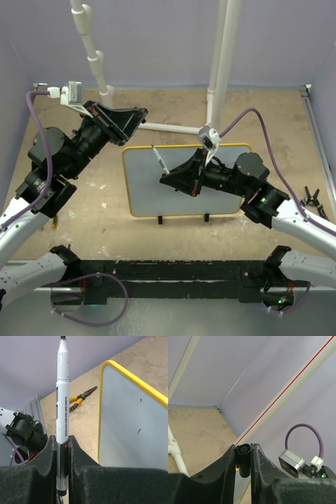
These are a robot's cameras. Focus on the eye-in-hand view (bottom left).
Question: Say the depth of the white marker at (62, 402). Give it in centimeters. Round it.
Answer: 11 cm

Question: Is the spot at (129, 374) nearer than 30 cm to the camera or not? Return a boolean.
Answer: True

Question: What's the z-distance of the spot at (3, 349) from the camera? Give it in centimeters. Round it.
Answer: 56 cm

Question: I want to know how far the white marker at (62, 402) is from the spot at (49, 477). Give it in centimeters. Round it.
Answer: 6 cm

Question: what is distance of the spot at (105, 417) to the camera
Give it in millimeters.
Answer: 272 mm

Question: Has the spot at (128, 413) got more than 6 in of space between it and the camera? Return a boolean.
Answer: True

